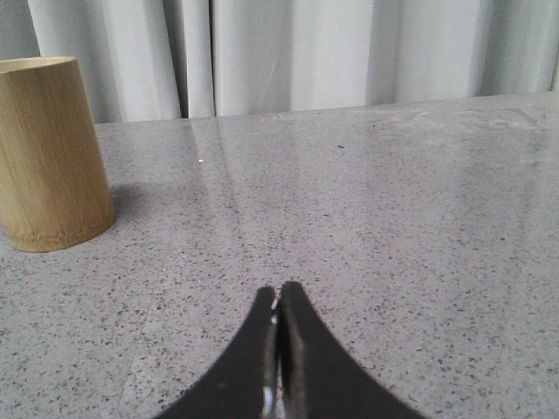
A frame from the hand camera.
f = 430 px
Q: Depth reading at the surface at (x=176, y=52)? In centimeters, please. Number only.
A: 64.4
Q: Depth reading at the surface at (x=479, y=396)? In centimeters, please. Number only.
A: 18.6
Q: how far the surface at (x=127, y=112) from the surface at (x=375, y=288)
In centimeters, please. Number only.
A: 53.9
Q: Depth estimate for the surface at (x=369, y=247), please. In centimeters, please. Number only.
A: 29.8
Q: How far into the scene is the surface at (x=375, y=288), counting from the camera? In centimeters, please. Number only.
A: 25.6
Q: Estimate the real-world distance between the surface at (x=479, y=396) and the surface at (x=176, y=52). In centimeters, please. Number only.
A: 59.7
